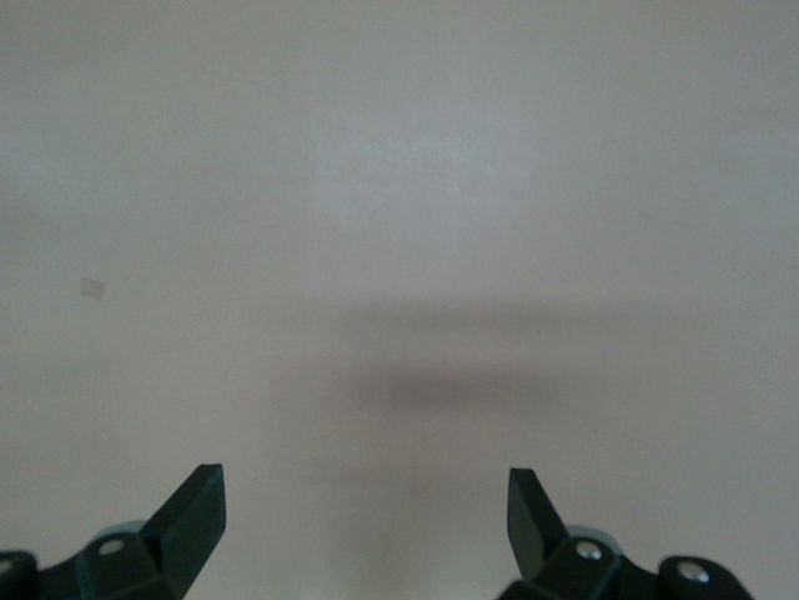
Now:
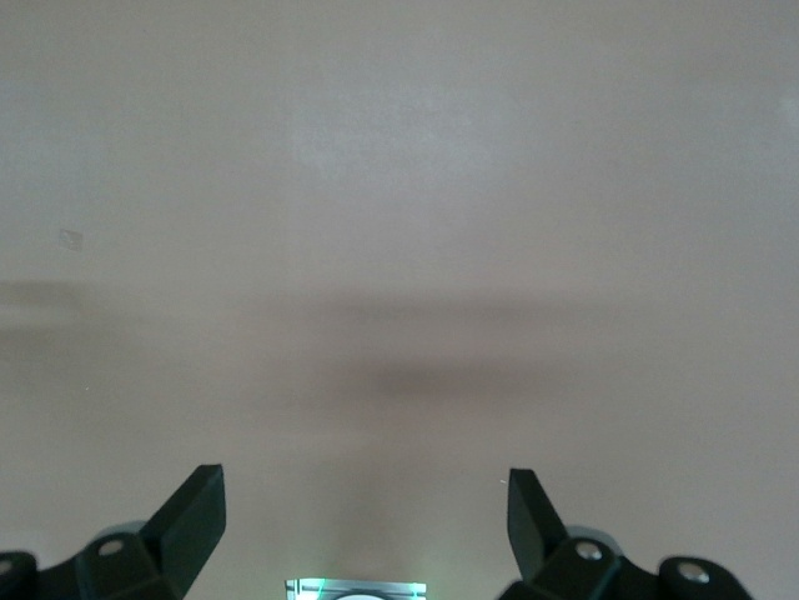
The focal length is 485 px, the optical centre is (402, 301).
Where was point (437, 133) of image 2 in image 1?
[462, 185]
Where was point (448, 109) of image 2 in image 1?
[474, 161]
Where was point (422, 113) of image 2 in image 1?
[447, 165]
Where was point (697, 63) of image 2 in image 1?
[733, 115]
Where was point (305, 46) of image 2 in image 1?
[329, 99]
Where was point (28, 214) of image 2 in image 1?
[52, 262]
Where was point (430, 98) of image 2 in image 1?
[455, 150]
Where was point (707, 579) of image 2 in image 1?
on the gripper
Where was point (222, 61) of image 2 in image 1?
[247, 114]
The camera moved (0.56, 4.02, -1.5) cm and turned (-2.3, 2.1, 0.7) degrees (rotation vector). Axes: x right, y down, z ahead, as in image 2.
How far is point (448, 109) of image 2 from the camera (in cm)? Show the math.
Match in image 1: (474, 161)
Lens distortion: small
Corrected for the turn = (474, 161) rotated by (2.3, -2.1, -0.7) degrees = (455, 140)
Parallax in y = 140 − 109 = 31 px
Pixels from centre = 140 − 301 = -161 px
Depth = (focal length × move down − pixels from centre × move ahead) / parallax = (485 × 4.02 − (-161) × (-1.5)) / 31 = (1949.7 − 241.5) / 31 = 1708.2 / 31 = 55.1 cm
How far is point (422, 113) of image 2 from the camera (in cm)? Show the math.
Match in image 1: (447, 165)
Lens distortion: small
Corrected for the turn = (447, 165) rotated by (2.3, -2.1, -0.7) degrees = (428, 144)
Parallax in y = 144 − 113 = 31 px
Pixels from centre = 144 − 301 = -157 px
Depth = (focal length × move down − pixels from centre × move ahead) / parallax = (485 × 4.02 − (-157) × (-1.5)) / 31 = (1949.7 − 235.5) / 31 = 1714.2 / 31 = 55.3 cm
